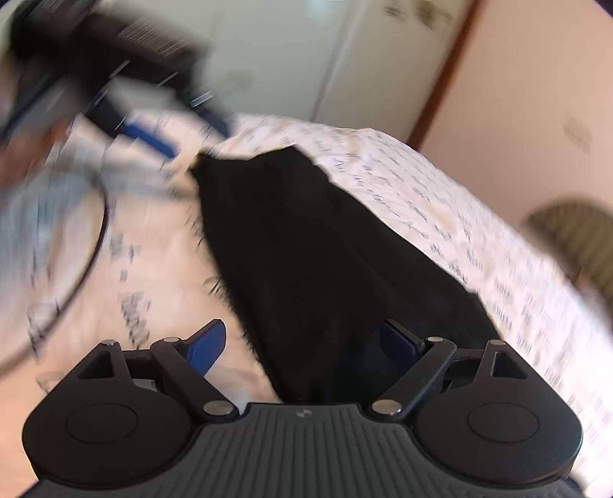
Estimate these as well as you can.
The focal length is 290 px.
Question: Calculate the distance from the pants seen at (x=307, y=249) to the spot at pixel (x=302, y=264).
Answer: around 2.0 cm

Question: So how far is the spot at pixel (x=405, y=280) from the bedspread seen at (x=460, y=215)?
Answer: around 32.8 cm

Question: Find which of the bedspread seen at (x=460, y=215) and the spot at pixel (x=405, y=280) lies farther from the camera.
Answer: the bedspread seen at (x=460, y=215)

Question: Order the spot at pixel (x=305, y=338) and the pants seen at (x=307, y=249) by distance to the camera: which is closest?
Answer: the spot at pixel (x=305, y=338)

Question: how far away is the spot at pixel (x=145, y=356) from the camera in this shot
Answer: around 8.1 cm

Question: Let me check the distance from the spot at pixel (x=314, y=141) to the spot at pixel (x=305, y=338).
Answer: around 39.3 cm

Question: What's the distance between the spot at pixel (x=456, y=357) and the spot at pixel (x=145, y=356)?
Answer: around 10.4 cm

